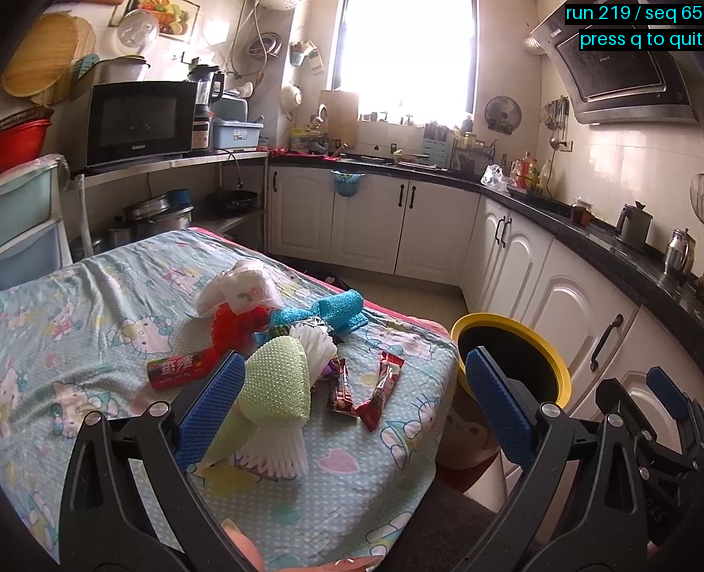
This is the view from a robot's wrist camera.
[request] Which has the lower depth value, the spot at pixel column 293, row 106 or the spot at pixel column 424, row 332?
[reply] the spot at pixel column 424, row 332
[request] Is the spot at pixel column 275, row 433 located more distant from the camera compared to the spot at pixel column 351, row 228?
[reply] no
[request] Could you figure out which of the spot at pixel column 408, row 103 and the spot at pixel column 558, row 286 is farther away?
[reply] the spot at pixel column 408, row 103
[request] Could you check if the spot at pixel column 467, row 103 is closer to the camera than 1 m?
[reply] no
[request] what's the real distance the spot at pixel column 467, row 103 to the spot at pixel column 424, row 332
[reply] about 2.05 m
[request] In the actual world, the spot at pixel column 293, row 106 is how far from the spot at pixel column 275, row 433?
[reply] about 2.06 m
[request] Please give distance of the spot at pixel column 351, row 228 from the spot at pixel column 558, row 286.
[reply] about 1.20 m
